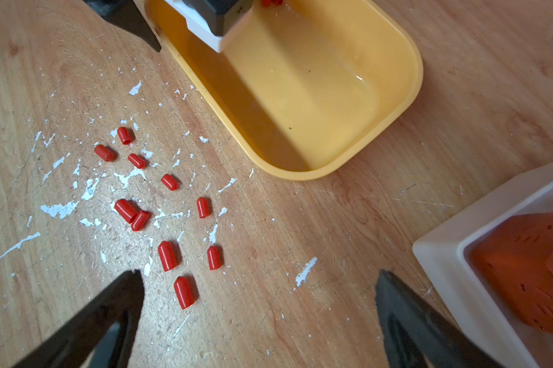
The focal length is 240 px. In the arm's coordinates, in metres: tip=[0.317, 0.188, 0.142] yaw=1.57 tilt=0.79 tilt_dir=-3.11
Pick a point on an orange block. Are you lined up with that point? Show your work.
Orange block: at (537, 274)
Spot straight below the gripper: (268, 259)
Offset right in the picture ≈ 0.178 m
Offset up in the picture ≈ -0.002 m
Picture right, in the arm's axes = (cos(yaw), sin(yaw)) = (cos(1.57), sin(1.57)) = (0.001, 1.000)
Picture up, in the arm's axes = (-sin(yaw), cos(yaw)) = (-1.000, 0.001)
Move = offset right · picture right + offset up · picture up = 0.178 · (0.001, 1.000) + (-0.002) · (-1.000, 0.001) = (0.002, 0.178) m
New position = tip + move = (0.317, 0.188) + (0.002, 0.178) = (0.319, 0.366) m
Length of the move = √(0.002² + 0.178²) = 0.178 m
Lined up (within 0.02 m)? 0.178 ≥ 0.02, so no
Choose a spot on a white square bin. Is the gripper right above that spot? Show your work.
White square bin: at (445, 248)
Spot straight below the gripper: (268, 259)
Offset right in the picture ≈ 0.121 m
Offset up in the picture ≈ 0.012 m
Picture right, in the arm's axes = (cos(yaw), sin(yaw)) = (cos(1.57), sin(1.57)) = (0.001, 1.000)
Picture up, in the arm's axes = (-sin(yaw), cos(yaw)) = (-1.000, 0.001)
Move = offset right · picture right + offset up · picture up = 0.121 · (0.001, 1.000) + 0.012 · (-1.000, 0.001) = (-0.012, 0.121) m
New position = tip + move = (0.317, 0.188) + (-0.012, 0.121) = (0.305, 0.309) m
Length of the move = √((-0.012)² + 0.121²) = 0.122 m
Lined up (within 0.02 m)? 0.122 ≥ 0.02, so no
